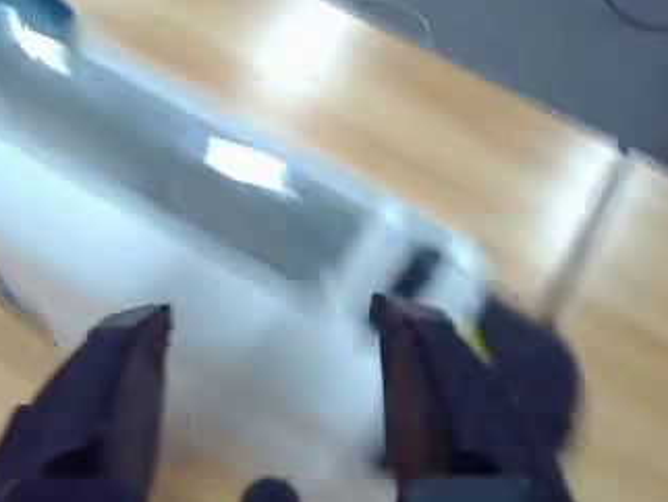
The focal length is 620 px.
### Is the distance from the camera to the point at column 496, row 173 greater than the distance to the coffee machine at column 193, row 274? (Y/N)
Y

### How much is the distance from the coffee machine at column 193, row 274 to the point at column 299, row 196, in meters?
0.045

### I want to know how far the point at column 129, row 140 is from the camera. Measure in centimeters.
21.5

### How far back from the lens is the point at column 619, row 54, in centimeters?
182.4

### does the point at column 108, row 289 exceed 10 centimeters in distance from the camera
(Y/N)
Y

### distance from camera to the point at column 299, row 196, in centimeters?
21.4

